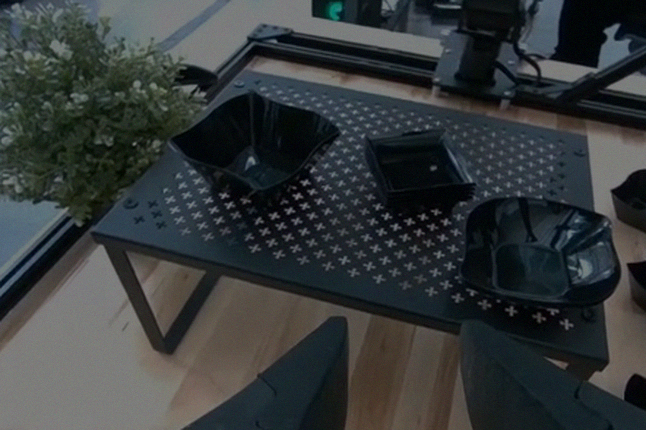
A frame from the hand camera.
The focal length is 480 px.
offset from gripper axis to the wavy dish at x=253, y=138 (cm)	left: 10, up: 2
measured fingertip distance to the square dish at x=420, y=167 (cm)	25
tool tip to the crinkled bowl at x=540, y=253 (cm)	20
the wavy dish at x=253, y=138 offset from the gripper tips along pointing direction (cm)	27
